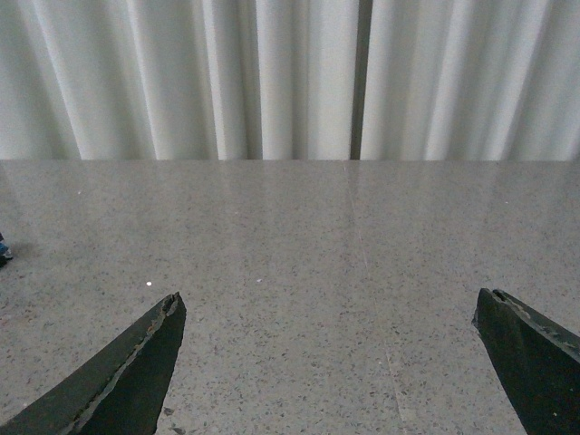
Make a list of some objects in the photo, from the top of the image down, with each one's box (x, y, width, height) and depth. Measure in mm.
white curtain: [0, 0, 580, 160]; 612 mm
blue and black object: [0, 233, 13, 34]; 393 mm

